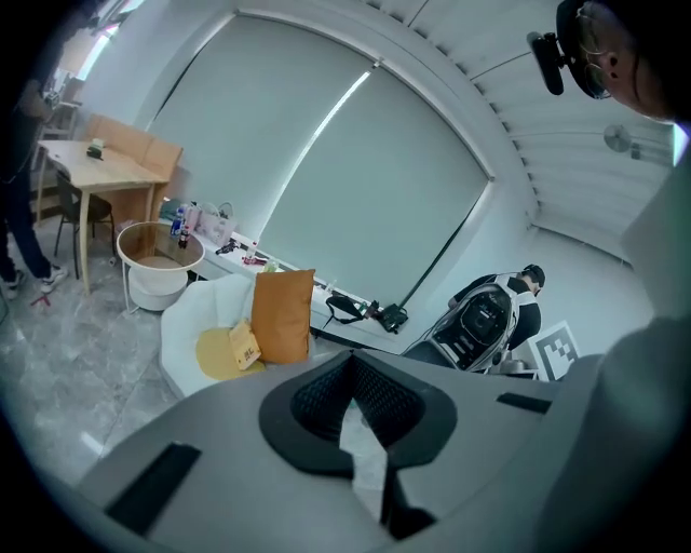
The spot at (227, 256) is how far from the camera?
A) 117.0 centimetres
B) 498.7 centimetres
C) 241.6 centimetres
A
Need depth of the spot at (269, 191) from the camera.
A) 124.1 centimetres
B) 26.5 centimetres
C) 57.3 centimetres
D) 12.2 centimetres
A
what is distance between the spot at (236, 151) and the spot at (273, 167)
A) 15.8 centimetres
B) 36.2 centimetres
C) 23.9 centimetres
B
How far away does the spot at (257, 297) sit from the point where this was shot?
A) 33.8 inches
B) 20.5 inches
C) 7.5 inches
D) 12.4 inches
A
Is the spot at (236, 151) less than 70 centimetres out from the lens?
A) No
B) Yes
A
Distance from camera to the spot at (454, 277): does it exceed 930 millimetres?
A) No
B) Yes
B
